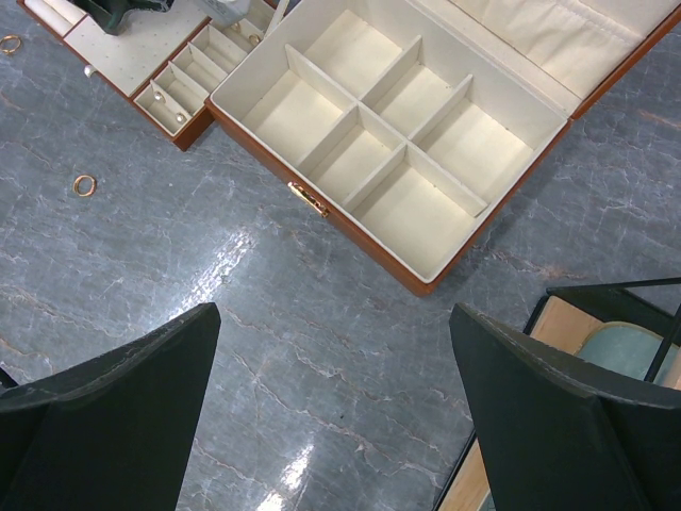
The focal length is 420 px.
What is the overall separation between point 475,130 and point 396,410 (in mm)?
252

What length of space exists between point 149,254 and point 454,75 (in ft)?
1.025

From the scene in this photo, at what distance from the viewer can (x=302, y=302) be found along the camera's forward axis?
0.360 metres

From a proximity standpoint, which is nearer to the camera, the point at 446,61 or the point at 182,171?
the point at 446,61

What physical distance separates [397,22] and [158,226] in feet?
0.909

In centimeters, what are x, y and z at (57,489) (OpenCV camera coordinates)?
(-4.5, 3.8, 6.7)

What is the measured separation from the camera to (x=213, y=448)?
346 millimetres

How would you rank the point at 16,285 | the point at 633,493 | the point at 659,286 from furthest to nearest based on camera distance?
the point at 16,285 → the point at 659,286 → the point at 633,493

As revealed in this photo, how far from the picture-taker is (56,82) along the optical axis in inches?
15.71

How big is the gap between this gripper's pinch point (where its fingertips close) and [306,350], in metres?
0.215

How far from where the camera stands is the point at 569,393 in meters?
0.075

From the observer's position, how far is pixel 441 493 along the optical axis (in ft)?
1.094

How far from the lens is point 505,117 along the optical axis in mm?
356

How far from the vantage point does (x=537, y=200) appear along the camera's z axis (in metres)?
0.363

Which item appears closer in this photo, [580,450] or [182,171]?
[580,450]

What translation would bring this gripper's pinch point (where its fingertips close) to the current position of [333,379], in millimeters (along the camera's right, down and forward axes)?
(-2, 83, 201)

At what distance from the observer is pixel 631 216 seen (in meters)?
0.357

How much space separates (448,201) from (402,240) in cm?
5.2

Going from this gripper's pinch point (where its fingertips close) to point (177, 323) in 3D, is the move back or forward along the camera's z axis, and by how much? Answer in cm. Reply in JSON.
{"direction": "back", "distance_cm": 2.7}

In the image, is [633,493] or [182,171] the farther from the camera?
[182,171]

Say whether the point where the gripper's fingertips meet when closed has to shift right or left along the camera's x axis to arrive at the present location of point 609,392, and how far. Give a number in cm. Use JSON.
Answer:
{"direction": "right", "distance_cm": 4.9}

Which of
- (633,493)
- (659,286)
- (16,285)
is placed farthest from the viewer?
(16,285)

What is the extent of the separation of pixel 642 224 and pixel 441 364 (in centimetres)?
21.3

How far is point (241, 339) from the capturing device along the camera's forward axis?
0.358 meters

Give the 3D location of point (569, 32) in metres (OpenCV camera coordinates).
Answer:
(0.160, -0.155, 0.284)

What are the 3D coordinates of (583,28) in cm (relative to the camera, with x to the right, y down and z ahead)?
(16.5, -15.4, 27.8)

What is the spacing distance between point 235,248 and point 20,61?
0.949 feet
